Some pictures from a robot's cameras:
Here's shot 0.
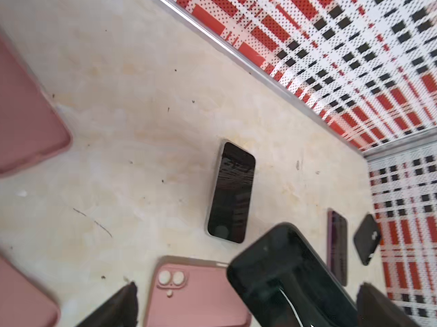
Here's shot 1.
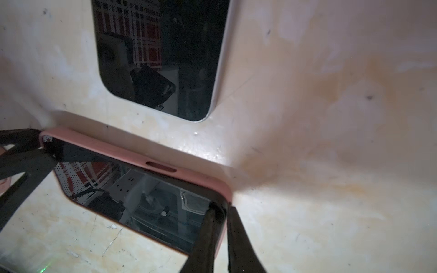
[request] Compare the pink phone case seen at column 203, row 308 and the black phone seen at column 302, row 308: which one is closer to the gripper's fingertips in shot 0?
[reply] The black phone.
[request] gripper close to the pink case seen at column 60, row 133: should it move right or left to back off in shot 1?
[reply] Right.
